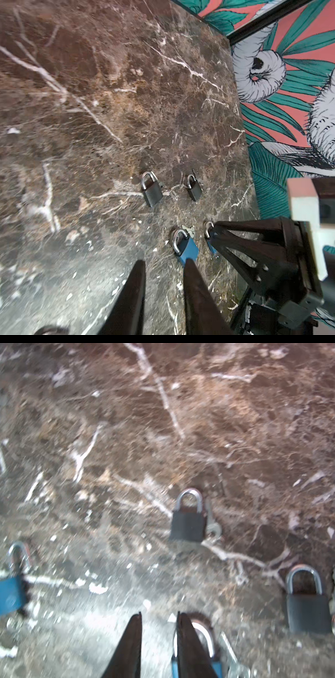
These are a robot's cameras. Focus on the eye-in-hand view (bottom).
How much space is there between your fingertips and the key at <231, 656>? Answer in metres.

Approx. 0.13 metres

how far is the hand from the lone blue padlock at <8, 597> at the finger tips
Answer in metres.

Approx. 0.21 metres

